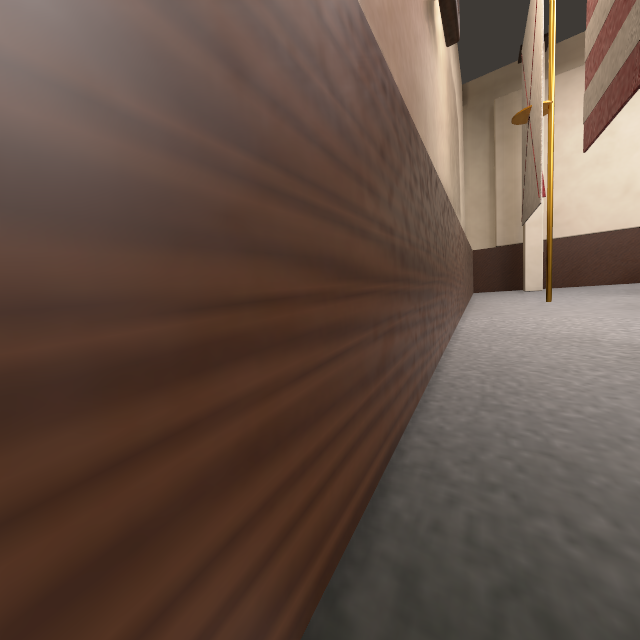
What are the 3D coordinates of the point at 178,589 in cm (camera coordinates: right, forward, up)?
(-9.3, 17.2, -17.8)

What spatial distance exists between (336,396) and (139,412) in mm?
247

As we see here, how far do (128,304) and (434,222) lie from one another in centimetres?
120.6

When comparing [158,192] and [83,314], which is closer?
[83,314]

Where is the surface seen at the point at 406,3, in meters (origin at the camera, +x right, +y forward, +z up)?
(0.416, 1.254, 1.521)

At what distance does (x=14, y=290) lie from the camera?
114 millimetres

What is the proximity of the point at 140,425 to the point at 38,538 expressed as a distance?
0.183 feet

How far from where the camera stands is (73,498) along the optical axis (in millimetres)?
129

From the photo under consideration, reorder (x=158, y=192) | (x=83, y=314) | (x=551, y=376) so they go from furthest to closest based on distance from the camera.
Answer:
(x=551, y=376)
(x=158, y=192)
(x=83, y=314)

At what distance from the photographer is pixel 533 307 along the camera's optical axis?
8.377 feet

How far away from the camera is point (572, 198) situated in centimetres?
433.4

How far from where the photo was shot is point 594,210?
4.222 m

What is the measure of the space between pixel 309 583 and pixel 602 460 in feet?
1.923

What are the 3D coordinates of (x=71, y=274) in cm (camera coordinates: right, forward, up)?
(-12.3, 13.0, 2.3)

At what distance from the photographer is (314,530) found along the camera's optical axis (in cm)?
30.8

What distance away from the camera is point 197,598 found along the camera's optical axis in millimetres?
183

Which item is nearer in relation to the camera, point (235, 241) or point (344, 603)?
point (235, 241)

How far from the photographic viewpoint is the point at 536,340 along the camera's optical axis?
1.370 m

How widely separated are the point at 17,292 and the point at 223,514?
19.4 cm

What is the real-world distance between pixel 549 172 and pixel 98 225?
387.1 centimetres

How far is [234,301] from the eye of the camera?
214 mm

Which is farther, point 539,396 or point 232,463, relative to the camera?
point 539,396

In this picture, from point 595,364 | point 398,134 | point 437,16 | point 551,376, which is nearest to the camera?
point 398,134
